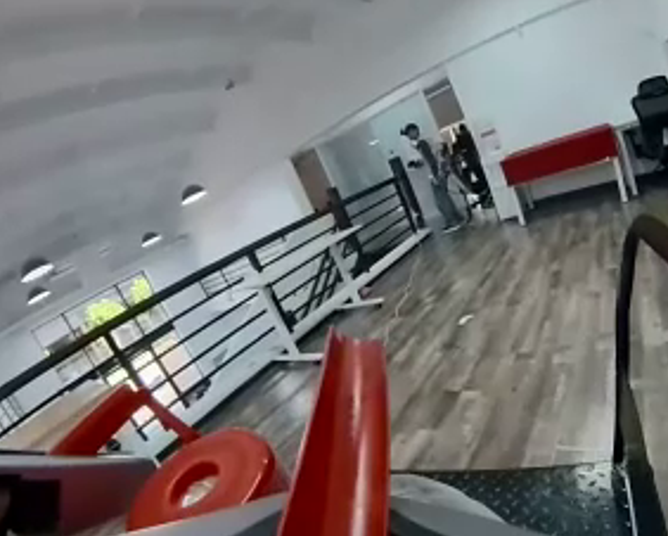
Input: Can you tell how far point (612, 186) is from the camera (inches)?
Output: approximately 132.4 in
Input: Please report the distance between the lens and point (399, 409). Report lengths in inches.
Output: approximately 62.0 in
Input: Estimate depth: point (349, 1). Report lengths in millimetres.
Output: approximately 4336 mm
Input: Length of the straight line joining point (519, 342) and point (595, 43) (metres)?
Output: approximately 3.617 m
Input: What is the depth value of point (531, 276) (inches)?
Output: approximately 90.8 in
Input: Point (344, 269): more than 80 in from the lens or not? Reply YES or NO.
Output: YES
